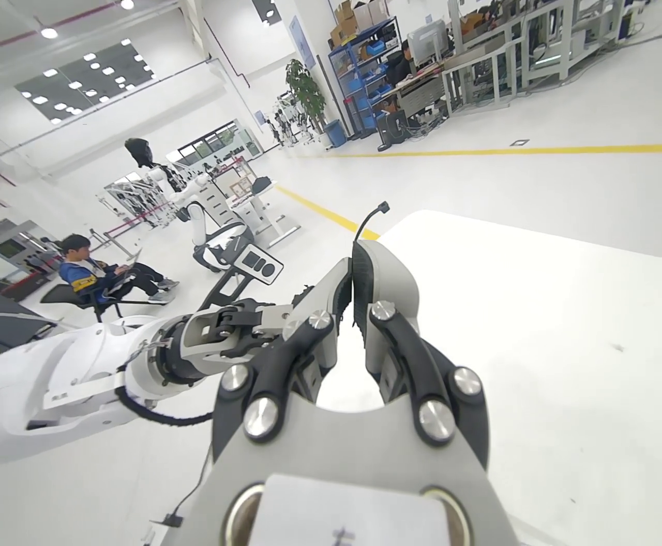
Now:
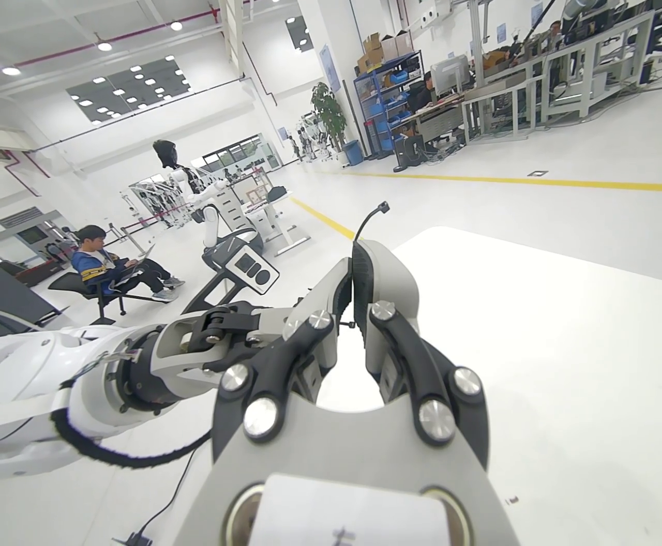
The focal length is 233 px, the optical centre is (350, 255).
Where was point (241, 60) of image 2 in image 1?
[205, 39]
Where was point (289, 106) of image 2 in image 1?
[263, 87]
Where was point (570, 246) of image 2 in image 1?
[550, 214]
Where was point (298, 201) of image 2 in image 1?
[284, 190]
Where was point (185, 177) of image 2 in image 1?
[164, 176]
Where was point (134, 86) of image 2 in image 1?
[91, 77]
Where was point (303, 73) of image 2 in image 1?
[273, 49]
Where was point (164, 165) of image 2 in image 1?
[140, 165]
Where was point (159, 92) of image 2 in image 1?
[120, 82]
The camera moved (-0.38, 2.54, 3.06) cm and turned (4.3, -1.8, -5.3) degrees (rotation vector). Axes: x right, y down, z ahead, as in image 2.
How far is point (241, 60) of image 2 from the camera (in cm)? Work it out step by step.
Match in image 1: (205, 39)
Lens distortion: small
Without the rotation = (205, 39) rotated by (-4.3, 1.8, 5.3) degrees = (242, 62)
Parallax in y = 62 - 60 = 2 px, too small to triangulate
Estimated depth ≈ 541.3 cm
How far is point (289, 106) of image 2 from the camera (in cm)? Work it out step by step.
Match in image 1: (263, 87)
Lens distortion: small
Without the rotation = (263, 87) rotated by (-4.3, 1.8, 5.3) degrees = (289, 107)
Parallax in y = 107 - 106 = 1 px, too small to triangulate
Estimated depth ≈ 603.9 cm
